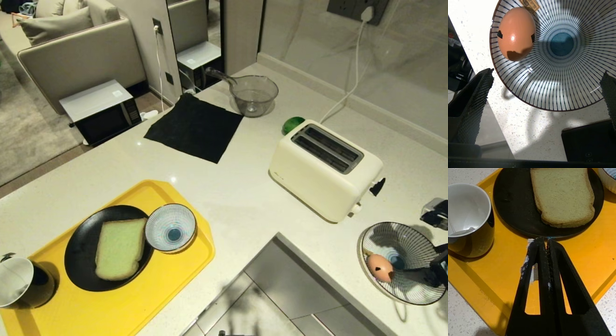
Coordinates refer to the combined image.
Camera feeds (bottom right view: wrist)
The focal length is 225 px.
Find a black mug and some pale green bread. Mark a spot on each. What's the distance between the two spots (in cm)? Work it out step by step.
Black mug: at (459, 216), depth ≈ 35.8 cm
Pale green bread: at (563, 194), depth ≈ 40.3 cm
Difference in the image plane ≈ 18.1 cm
Depth difference = 40.3 - 35.8 = 4.5 cm
Total distance = √(difference in the image plane² + depth difference²) = √(18.1² + 4.5²) = 18.7 cm
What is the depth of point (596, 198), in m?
0.40
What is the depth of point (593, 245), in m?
0.38
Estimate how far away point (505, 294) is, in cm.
34.7
